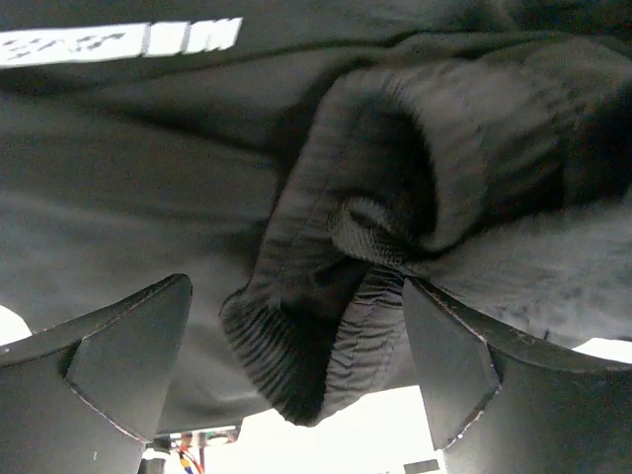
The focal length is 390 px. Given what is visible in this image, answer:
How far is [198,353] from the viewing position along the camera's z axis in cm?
24.1

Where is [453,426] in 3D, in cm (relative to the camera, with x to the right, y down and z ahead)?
(3.7, 4.7, 9.7)

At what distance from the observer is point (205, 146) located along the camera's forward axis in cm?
12.7

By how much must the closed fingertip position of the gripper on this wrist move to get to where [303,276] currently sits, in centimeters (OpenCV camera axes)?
(0.3, -0.1, 2.0)

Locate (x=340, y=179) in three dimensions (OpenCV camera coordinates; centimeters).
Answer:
(1.1, -2.1, 13.5)

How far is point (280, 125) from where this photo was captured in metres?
0.13

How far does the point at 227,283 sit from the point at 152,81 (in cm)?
10.4

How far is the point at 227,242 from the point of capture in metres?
0.17

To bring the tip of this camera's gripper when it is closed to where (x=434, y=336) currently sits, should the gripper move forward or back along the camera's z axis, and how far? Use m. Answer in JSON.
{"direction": "back", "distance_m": 0.037}

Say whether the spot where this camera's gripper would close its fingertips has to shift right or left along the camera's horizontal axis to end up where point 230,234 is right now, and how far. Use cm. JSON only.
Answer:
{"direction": "left", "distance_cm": 2.7}

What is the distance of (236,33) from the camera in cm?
10.2

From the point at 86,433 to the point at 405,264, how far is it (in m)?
0.10

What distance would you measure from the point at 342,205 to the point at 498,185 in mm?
51

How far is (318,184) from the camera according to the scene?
135mm

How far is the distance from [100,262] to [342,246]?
0.10 meters

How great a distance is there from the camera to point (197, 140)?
125 millimetres

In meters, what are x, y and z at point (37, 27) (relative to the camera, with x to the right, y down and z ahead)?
(-0.066, -0.052, 0.093)

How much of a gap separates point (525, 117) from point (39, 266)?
0.19m

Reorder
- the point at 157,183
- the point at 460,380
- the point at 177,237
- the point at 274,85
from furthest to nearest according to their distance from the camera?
the point at 177,237
the point at 157,183
the point at 274,85
the point at 460,380

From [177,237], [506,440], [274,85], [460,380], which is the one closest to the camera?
[506,440]

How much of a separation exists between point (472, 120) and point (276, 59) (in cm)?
5.8

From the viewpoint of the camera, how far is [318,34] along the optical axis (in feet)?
0.35

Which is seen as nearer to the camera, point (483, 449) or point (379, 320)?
point (483, 449)

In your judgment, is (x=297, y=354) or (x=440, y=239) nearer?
(x=440, y=239)

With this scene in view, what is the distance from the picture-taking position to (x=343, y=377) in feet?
0.53

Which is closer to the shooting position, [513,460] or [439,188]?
[513,460]

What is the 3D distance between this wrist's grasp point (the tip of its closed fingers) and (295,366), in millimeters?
51
